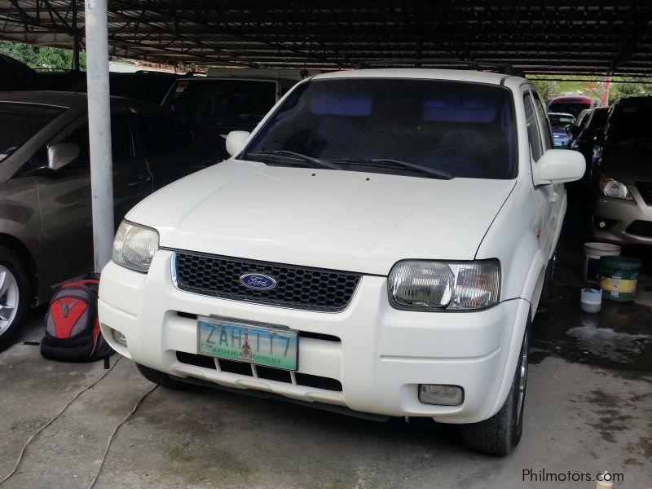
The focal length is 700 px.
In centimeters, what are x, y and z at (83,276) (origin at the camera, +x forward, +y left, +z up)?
(428, 148, -20)

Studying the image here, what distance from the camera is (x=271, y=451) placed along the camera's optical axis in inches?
125

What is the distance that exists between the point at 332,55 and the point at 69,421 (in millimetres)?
19807

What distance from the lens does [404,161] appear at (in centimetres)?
371

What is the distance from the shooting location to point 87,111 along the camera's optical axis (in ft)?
16.1

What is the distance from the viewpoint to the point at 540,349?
466 cm

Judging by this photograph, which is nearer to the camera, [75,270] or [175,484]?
[175,484]

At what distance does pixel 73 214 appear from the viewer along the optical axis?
15.2 feet

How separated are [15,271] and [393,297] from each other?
2.59 meters

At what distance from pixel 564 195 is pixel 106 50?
3.55m

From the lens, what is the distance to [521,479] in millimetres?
3025

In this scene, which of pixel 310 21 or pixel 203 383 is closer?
pixel 203 383

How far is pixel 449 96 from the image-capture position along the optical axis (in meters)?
4.02

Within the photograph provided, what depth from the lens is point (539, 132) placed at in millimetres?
4582

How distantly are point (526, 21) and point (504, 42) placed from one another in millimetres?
2993

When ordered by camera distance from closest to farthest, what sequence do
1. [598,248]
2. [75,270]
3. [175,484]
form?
[175,484]
[75,270]
[598,248]

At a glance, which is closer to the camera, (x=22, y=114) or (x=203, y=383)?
(x=203, y=383)

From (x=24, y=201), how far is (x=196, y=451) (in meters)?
2.05

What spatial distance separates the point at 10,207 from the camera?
4172 mm

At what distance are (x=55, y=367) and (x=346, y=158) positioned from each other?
80.8 inches

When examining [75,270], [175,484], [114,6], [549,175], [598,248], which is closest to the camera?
[175,484]

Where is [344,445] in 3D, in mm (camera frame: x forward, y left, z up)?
(3266, -85, -933)

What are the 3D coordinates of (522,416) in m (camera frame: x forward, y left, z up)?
(3.32, -0.92, -0.81)
